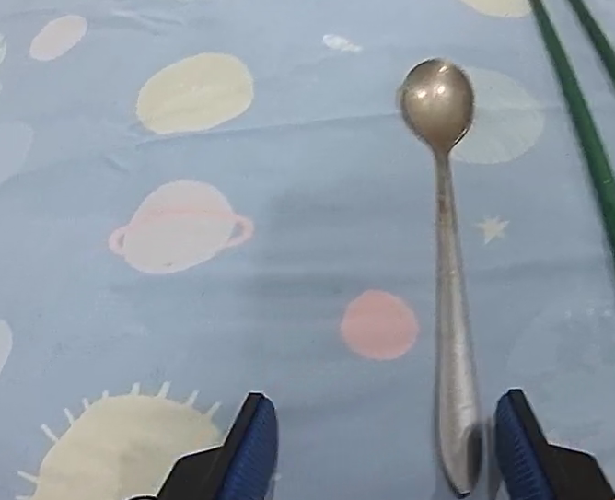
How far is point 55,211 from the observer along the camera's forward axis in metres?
0.18

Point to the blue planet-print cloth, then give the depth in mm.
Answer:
(107,303), 155 mm

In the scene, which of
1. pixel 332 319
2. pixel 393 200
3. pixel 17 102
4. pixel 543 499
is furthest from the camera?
pixel 17 102

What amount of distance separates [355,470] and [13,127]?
0.18 metres

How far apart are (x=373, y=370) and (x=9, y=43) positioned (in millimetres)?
233

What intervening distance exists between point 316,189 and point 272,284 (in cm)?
3.5

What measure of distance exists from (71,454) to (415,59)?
0.577ft

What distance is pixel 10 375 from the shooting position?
0.14m

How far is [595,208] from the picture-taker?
15.7 centimetres

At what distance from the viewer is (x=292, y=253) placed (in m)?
0.16

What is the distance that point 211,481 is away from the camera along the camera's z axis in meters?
0.09

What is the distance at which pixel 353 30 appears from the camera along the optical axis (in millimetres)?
217

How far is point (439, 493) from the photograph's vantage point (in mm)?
117

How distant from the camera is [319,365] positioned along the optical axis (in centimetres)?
13.9

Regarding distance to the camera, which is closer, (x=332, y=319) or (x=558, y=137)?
(x=332, y=319)

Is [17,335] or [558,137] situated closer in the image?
[17,335]

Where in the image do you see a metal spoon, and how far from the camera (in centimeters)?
(447,248), 15.5 centimeters

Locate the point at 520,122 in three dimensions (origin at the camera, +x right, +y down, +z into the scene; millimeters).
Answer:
(72, -44, 181)

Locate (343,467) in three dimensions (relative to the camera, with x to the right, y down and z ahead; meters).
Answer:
(0.007, 0.050, 0.124)
